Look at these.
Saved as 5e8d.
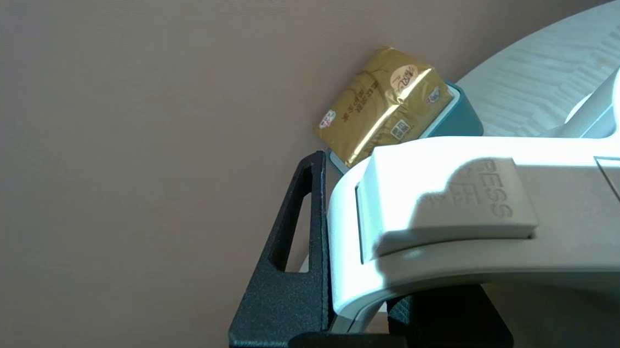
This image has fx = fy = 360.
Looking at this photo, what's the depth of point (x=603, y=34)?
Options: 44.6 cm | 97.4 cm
44.6 cm
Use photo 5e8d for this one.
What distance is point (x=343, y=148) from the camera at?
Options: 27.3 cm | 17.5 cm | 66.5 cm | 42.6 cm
42.6 cm
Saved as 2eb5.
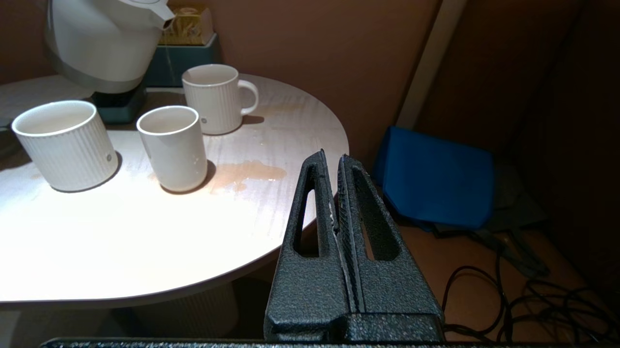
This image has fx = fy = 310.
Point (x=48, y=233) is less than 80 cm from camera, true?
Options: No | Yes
Yes
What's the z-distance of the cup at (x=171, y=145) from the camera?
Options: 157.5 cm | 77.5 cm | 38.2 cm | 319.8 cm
38.2 cm
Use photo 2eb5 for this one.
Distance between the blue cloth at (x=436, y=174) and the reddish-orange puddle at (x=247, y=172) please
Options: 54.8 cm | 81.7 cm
54.8 cm
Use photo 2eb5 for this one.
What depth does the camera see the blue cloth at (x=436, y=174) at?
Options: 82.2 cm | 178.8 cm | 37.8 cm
82.2 cm
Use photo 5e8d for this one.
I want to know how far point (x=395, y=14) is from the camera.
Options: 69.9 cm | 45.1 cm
45.1 cm
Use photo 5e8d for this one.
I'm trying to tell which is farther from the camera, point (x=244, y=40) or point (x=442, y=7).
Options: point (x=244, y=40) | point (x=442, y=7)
point (x=442, y=7)
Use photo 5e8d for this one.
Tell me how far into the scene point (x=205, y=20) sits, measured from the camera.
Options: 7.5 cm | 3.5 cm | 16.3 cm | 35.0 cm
35.0 cm
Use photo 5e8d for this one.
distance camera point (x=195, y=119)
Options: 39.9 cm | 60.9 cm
39.9 cm
